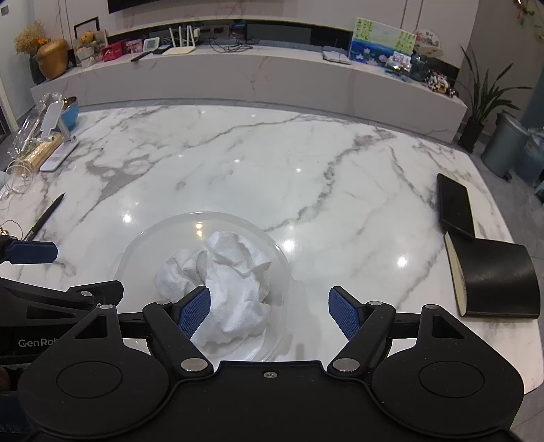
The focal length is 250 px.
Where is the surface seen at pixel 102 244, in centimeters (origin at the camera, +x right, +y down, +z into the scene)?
(-23.1, 3.0, 29.7)

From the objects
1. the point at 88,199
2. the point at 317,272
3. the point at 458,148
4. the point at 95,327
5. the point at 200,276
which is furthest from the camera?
the point at 458,148

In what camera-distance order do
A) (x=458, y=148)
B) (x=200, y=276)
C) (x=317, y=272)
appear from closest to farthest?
(x=200, y=276) → (x=317, y=272) → (x=458, y=148)

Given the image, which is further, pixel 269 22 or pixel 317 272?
pixel 269 22

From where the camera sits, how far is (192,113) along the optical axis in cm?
51.8

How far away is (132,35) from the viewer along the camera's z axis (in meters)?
1.261

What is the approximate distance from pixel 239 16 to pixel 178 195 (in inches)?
56.88

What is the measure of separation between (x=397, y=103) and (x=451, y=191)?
1.113 m

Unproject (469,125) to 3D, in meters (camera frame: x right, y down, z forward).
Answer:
(1.283, -0.630, 1.234)

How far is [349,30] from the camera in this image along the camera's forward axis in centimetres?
116.9

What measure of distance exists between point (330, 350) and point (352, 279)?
9.0 centimetres

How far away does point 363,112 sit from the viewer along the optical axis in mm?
1336

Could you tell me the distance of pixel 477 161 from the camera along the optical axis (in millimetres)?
1269

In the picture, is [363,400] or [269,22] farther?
[269,22]

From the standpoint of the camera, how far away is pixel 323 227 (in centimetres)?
33.7

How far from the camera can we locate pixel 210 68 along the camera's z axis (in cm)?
125.2

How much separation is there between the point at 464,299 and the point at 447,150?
1.379 feet

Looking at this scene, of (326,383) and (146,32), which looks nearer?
(326,383)

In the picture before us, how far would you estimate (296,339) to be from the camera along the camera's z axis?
0.798ft

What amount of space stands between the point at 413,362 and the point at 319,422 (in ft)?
0.101

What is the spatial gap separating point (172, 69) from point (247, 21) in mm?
549

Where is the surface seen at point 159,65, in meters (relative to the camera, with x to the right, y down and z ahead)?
(-0.668, -0.934, 1.238)

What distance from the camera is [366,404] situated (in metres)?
0.042
